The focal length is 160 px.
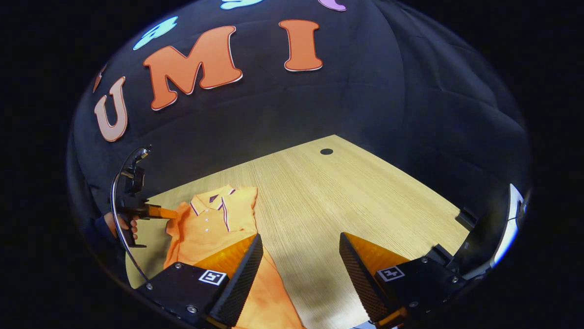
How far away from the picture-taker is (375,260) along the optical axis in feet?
0.26

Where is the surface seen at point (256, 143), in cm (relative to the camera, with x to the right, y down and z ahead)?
(-14.6, -9.8, 64.2)

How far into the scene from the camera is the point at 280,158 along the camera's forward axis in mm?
658

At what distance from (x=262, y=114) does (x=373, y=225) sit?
0.54 metres

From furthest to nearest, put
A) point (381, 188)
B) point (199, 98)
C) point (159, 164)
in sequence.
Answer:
1. point (159, 164)
2. point (199, 98)
3. point (381, 188)

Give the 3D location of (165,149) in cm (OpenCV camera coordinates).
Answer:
(-50.0, -7.5, 47.3)

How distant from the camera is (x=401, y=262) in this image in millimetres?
68

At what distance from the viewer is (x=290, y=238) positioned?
0.989ft

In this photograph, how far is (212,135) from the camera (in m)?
0.54

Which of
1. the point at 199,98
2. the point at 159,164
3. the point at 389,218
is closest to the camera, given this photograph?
the point at 389,218

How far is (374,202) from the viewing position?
1.137 feet

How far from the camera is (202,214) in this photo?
392 millimetres

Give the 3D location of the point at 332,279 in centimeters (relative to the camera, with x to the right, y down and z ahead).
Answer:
(7.1, 22.7, 19.9)

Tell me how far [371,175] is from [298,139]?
380 millimetres

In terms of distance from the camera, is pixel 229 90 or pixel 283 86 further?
pixel 283 86

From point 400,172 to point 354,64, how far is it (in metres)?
0.54

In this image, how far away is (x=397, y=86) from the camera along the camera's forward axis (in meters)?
0.46

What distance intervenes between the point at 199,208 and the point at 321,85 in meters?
0.68

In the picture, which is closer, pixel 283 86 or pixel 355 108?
pixel 283 86

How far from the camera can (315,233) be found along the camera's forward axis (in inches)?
12.01

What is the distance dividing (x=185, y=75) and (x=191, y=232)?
0.54 m
